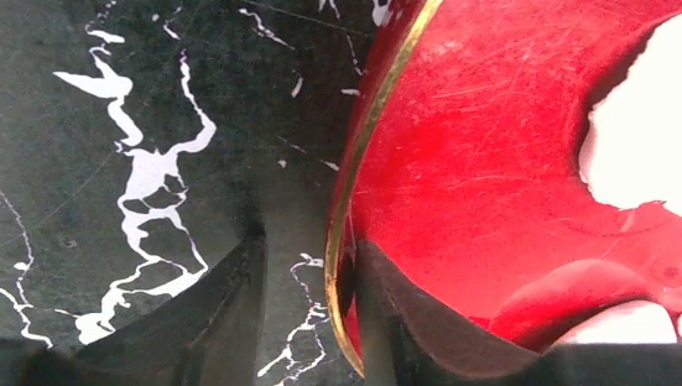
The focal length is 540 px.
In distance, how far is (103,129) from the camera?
109mm

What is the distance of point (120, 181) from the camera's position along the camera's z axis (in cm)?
12.1

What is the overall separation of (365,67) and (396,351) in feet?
0.191

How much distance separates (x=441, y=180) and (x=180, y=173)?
0.210 ft

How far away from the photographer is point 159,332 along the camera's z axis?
8.0 centimetres

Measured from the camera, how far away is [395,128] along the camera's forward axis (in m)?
0.120

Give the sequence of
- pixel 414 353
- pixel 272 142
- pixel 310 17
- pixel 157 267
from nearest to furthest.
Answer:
pixel 414 353 < pixel 310 17 < pixel 272 142 < pixel 157 267

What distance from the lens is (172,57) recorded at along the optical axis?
0.329ft

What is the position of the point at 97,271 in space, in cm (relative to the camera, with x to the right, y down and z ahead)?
(-6.7, 2.1, 14.3)

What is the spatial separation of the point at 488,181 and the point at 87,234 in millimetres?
103

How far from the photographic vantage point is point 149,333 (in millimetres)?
79

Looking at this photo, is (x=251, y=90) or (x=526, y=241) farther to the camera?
(x=526, y=241)

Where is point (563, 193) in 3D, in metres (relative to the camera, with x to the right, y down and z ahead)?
(0.061, 0.000, 0.151)

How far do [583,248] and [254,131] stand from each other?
0.380 feet

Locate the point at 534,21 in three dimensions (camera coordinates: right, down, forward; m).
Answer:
(0.038, -0.034, 0.107)

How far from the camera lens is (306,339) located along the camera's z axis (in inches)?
7.66

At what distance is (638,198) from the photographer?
151mm

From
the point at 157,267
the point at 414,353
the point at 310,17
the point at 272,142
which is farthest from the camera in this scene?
the point at 157,267

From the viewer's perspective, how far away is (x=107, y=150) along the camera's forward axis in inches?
4.46

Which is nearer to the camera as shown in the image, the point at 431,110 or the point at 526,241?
the point at 431,110

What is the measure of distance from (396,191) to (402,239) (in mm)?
21

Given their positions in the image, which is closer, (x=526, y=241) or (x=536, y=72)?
(x=536, y=72)
